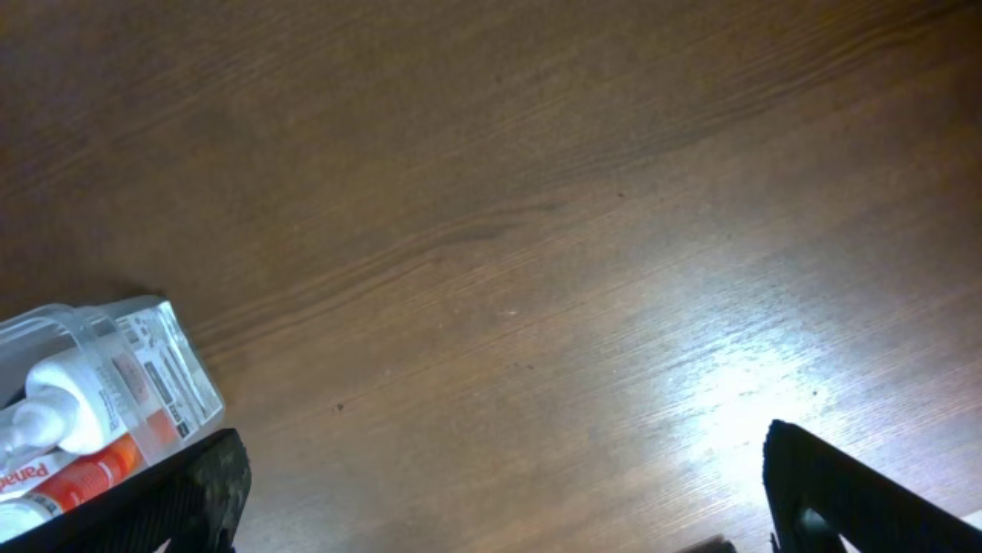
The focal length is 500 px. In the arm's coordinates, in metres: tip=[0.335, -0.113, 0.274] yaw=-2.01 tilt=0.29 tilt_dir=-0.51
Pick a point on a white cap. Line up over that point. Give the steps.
White cap: at (25, 515)
Where the gripper would land: (481, 267)
Gap right in the picture ≈ -0.236 m
Gap up in the picture ≈ -0.111 m
Picture right, in the arm's axes = (cos(yaw), sin(yaw)) = (cos(-2.01), sin(-2.01)) = (-0.425, -0.905)
Picture up, in the arm's axes = (-sin(yaw), cos(yaw)) = (0.905, -0.425)
Move = gap right × picture right + gap up × picture up = -0.236 × (-0.425, -0.905) + (-0.111) × (0.905, -0.425) = (0.000, 0.261) m
New position = tip + move = (0.335, -0.113) + (0.000, 0.261) = (0.335, 0.148) m
Distance to move = √(0.000² + 0.261²) = 0.261 m
Already lined up (within 0.02 m)? 0.261 ≥ 0.02, so no
